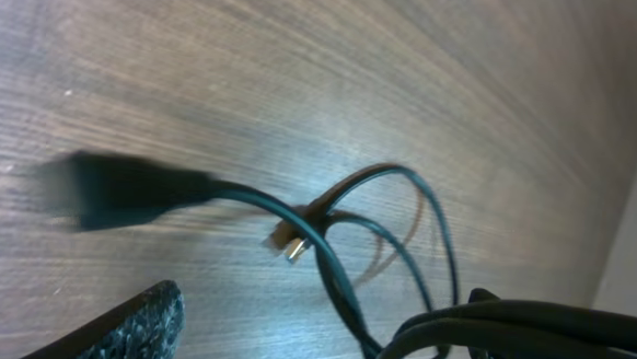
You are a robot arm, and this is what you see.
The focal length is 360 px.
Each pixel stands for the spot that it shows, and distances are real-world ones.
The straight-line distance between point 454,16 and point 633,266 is seventy-one centimetres.
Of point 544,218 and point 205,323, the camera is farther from point 544,218.
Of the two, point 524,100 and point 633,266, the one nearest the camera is point 524,100.
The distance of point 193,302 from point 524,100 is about thirty-four centimetres.
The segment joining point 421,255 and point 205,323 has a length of eighteen centimetres.
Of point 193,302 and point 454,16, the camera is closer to point 193,302.
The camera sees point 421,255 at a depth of twenty-nine centimetres.
